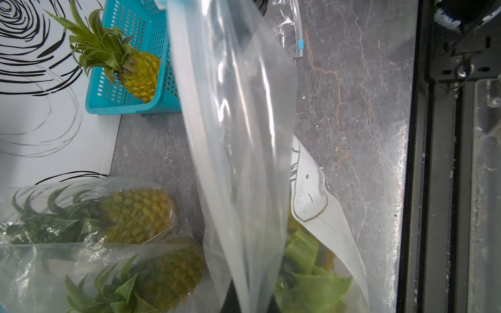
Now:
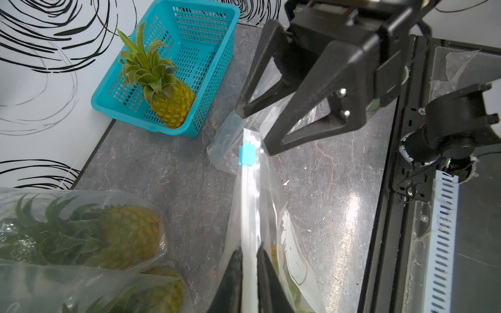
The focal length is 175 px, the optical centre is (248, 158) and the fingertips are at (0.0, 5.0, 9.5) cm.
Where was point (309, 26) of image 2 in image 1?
out of view
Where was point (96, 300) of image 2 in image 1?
[102, 271]
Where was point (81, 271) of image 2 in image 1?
[83, 247]
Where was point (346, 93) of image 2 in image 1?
out of view
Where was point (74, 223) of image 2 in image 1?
[67, 208]
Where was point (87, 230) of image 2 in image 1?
[84, 213]
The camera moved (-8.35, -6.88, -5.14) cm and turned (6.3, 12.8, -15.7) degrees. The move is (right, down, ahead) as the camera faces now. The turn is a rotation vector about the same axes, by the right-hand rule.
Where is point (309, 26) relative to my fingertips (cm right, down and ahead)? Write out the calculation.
Same point in image 1: out of view, so can't triangulate
Estimated depth ≈ 12.1 cm
Right of the camera ≈ 4.2 cm
Down from the camera ≈ -8.5 cm
From the fingertips = (right, down, depth) − fingertips = (4.2, -8.5, 12.1) − (0.0, 5.0, 9.5) = (4.2, -13.5, 2.6) cm
Is that point where the fingertips would close? no
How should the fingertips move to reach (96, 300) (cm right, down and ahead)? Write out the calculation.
Same point in image 1: (102, 271)
Lens distortion: small
With the camera's turn undone = (102, 271) rotated by (-6.3, -12.8, 15.7) degrees = (-43, 272)
Disparity in x = -43 − 96 = -139 px
Pixels from centre = -43 − 248 = -291 px
Depth = (focal length × move right − pixels from centre × move ahead) ÷ disparity = (175 × (-8.35) − (-291) × (-5.14)) ÷ (-139) = (-1461.25 − 1495.74) ÷ (-139) = -2956.99 ÷ (-139) = 21.3 cm
Right of the camera ≈ -18.7 cm
Down from the camera ≈ 16.3 cm
From the fingertips = (right, down, depth) − fingertips = (-18.7, 16.3, 21.3) − (0.0, 5.0, 9.5) = (-18.7, 11.3, 11.8) cm
Is that point where the fingertips would close? no
